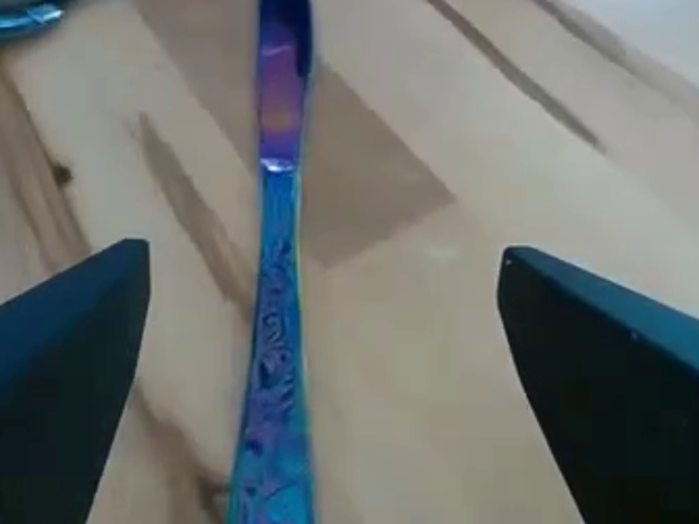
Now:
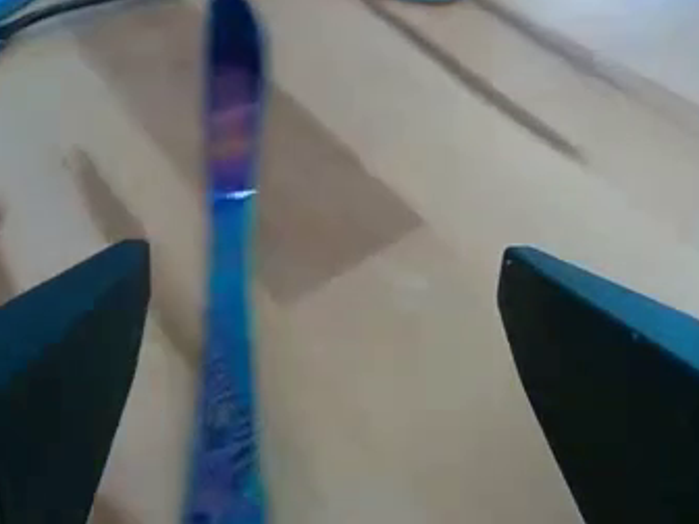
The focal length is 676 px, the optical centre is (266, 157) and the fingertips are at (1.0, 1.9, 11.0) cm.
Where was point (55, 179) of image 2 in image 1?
[120, 142]
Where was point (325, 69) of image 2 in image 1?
[369, 48]
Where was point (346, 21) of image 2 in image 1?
[391, 0]
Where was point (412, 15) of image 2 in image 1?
out of view
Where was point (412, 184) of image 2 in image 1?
[446, 162]
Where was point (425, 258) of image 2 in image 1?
[456, 233]
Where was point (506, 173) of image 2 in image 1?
[532, 157]
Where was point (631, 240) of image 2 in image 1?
[642, 228]
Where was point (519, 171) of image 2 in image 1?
[544, 156]
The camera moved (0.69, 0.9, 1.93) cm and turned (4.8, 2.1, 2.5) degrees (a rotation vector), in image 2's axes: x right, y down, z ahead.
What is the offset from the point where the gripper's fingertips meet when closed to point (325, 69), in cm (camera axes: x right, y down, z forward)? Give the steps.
Same point in image 1: (369, 48)
Lens distortion: small
Without the rotation = (369, 48) rotated by (-4.8, -2.1, -2.5) degrees = (339, 102)
Disparity in y = 102 - 69 = 33 px
Pixels from centre = 102 - 157 = -55 px
Depth = (focal length * move down - pixels from centre * move ahead) / disparity = (676 * 0.9 - (-55) * 1.93) / 33 = (608.4 - (-106.15)) / 33 = 714.55 / 33 = 21.7 cm
Right of the camera = (x - centre x) * depth / focal length = (325 - 266) * 21.7 / 676 = 1.9 cm
Down from the camera = (y - centre y) * depth / focal length = (69 - 157) * 21.7 / 676 = -2.8 cm
Offset = (right, down, depth) - fingertips = (1.9, -2.8, 21.7) - (1.0, 1.9, 11.0) = (0.9, -4.7, 10.7) cm
Between the fingers? no
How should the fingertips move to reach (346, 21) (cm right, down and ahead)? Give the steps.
Same point in image 1: (391, 0)
Lens distortion: small
Without the rotation = (391, 0) rotated by (-4.8, -2.1, -2.5) degrees = (358, 55)
Disparity in y = 55 - 21 = 34 px
Pixels from centre = 55 - 157 = -102 px
Depth = (focal length * move down - pixels from centre * move ahead) / disparity = (676 * 0.9 - (-102) * 1.93) / 34 = (608.4 - (-196.86)) / 34 = 805.26 / 34 = 23.7 cm
Right of the camera = (x - centre x) * depth / focal length = (346 - 266) * 23.7 / 676 = 2.8 cm
Down from the camera = (y - centre y) * depth / focal length = (21 - 157) * 23.7 / 676 = -4.8 cm
Offset = (right, down, depth) - fingertips = (2.8, -4.8, 23.7) - (1.0, 1.9, 11.0) = (1.8, -6.7, 12.7) cm
Between the fingers? no
